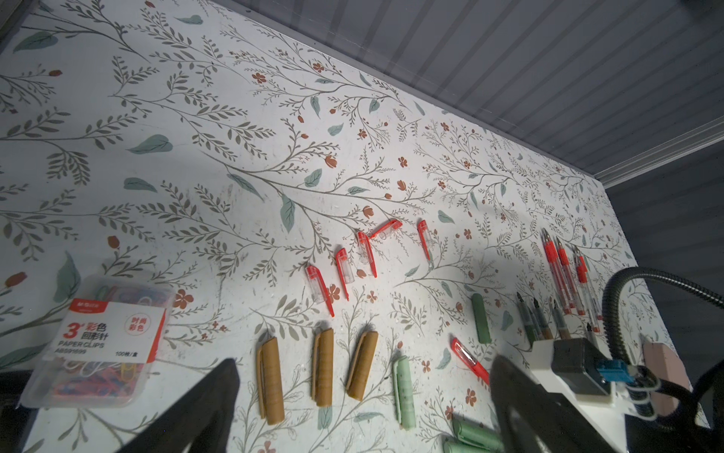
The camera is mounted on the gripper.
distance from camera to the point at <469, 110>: 546mm
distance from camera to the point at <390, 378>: 255mm
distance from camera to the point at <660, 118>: 582mm
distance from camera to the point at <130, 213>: 204mm
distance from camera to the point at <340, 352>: 242mm
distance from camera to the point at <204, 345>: 197mm
